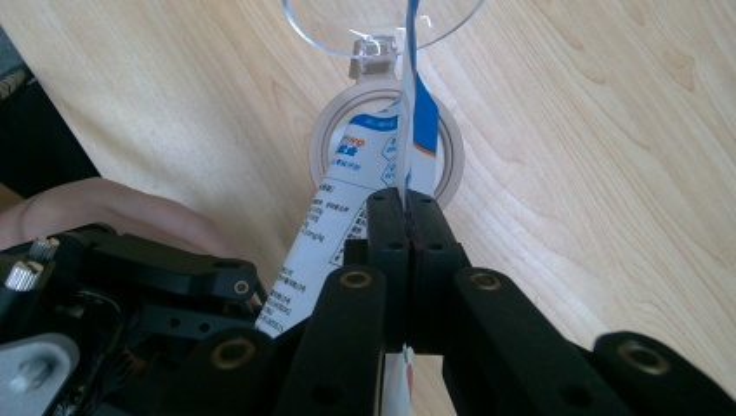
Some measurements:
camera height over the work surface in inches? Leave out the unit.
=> 11.0
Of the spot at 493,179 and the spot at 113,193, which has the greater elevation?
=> spot at 113,193
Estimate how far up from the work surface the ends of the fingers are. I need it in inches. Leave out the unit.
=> 6.6
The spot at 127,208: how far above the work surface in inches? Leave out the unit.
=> 4.1
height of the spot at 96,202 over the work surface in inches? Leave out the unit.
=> 4.3
